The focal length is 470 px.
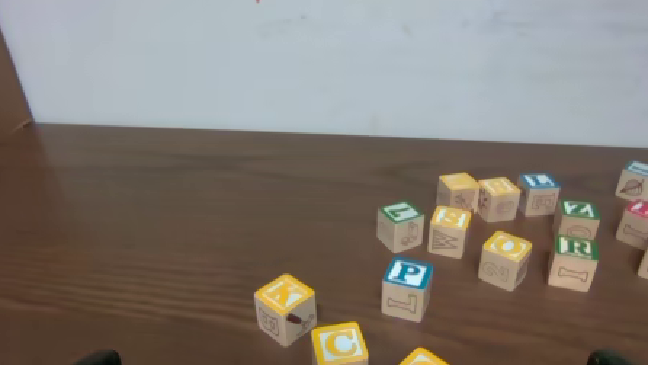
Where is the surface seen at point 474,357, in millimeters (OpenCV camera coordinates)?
(98, 114, 297)

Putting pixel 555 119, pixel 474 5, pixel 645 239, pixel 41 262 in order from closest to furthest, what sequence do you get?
pixel 645 239 → pixel 41 262 → pixel 474 5 → pixel 555 119

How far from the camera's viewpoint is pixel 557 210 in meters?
0.412

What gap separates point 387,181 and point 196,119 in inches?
11.77

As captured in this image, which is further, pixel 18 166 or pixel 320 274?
pixel 18 166

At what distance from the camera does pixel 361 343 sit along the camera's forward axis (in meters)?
0.272

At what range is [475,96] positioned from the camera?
1.902 feet

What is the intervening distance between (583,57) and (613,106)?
75mm

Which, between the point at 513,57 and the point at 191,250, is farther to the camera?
the point at 513,57

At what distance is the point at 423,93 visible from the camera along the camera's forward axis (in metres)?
0.591

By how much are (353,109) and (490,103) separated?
171 mm

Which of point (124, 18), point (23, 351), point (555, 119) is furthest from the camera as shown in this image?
point (124, 18)

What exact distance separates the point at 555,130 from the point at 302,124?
1.062 ft

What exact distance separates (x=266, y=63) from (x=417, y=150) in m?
0.219

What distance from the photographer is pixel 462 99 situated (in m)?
0.585

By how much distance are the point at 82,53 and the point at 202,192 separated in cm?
30.1

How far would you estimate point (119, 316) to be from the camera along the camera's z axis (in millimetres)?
345

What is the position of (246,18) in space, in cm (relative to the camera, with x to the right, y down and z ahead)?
(-9.3, -19.8, 58.9)

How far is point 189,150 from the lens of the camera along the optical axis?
0.605 meters

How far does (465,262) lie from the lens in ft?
1.256

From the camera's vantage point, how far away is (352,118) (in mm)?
624

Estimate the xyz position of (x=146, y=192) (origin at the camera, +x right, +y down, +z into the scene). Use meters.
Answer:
(-0.188, 0.011, 0.512)

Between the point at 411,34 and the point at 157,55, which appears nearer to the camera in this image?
the point at 411,34
